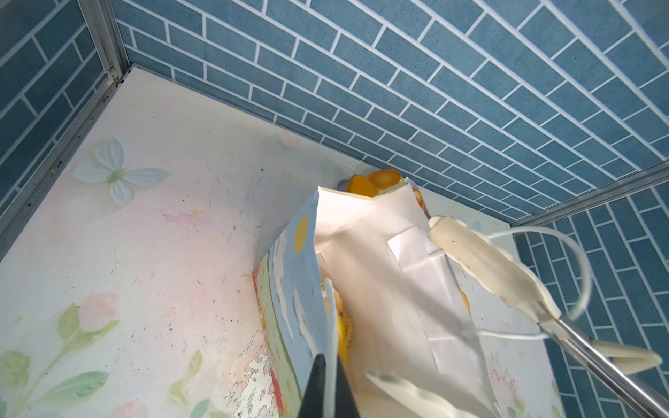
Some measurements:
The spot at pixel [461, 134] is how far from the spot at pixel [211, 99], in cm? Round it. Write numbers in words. Fifty-seven centimetres
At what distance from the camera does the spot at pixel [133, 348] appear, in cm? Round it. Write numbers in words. Thirty centimetres
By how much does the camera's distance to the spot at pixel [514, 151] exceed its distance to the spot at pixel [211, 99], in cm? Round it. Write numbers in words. Nine centimetres
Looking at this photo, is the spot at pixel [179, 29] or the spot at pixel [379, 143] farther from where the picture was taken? The spot at pixel [379, 143]
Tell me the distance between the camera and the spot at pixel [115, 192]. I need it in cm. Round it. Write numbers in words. Thirty-six centimetres
